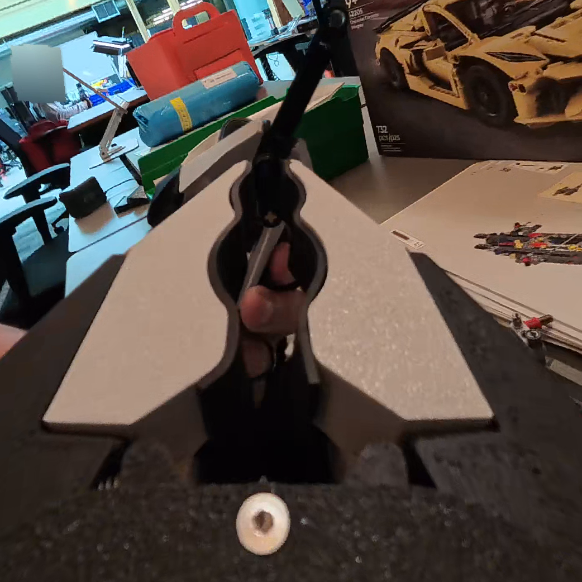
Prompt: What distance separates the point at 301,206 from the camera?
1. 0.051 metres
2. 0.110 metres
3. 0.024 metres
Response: 2.

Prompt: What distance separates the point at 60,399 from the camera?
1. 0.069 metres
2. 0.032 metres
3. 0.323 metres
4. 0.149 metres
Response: 1.

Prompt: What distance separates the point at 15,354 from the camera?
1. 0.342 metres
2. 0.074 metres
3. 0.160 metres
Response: 2.

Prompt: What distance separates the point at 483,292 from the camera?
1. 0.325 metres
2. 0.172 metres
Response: 1.

